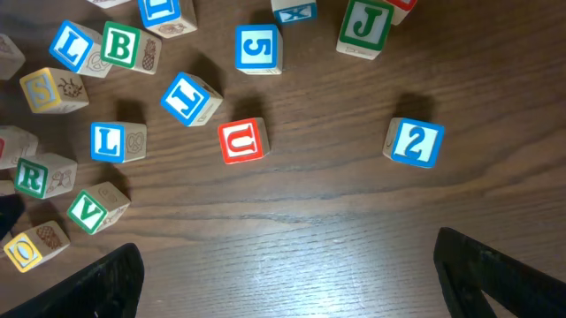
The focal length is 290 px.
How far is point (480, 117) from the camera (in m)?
0.213
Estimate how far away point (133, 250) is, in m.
0.090
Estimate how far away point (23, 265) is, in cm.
25.8
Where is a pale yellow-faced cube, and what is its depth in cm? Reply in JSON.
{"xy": [51, 87], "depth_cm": 22.9}
